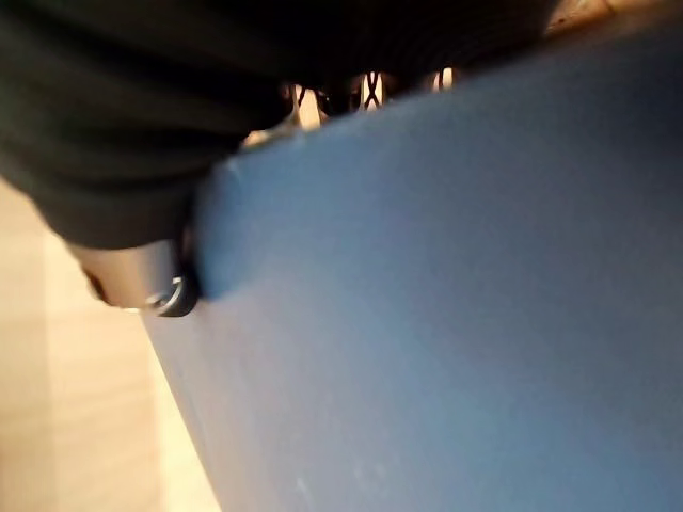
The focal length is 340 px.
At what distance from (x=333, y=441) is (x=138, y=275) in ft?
0.244

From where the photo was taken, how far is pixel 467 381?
6.2 cm

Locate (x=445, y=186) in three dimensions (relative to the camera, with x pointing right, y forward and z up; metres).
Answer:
(0.019, 0.054, 0.014)

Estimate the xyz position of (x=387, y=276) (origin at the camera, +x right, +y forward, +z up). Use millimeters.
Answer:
(12, 67, -1)

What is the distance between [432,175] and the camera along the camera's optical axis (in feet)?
0.178

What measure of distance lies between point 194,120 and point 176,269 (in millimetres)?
54

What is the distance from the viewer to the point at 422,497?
0.253 feet

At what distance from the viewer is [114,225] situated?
0.277 ft

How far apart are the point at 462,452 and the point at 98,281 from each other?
10.7 cm

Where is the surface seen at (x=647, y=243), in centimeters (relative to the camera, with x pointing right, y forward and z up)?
(4.0, 4.1, 0.4)

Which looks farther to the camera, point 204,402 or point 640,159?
point 204,402

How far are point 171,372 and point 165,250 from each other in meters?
0.091

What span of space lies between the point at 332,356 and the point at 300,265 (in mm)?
25

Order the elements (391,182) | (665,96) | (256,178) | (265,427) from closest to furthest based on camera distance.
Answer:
(665,96) → (391,182) → (256,178) → (265,427)

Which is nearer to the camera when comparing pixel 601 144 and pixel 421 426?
pixel 601 144

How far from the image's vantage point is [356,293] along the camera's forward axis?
2.89 inches

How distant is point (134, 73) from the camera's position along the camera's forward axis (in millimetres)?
56

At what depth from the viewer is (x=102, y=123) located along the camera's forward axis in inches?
2.38

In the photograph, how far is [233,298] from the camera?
10.9cm

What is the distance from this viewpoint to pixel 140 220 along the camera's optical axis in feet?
0.283

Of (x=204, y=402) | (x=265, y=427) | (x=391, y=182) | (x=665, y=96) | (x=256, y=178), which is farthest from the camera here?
(x=204, y=402)

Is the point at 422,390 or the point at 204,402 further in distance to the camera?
the point at 204,402
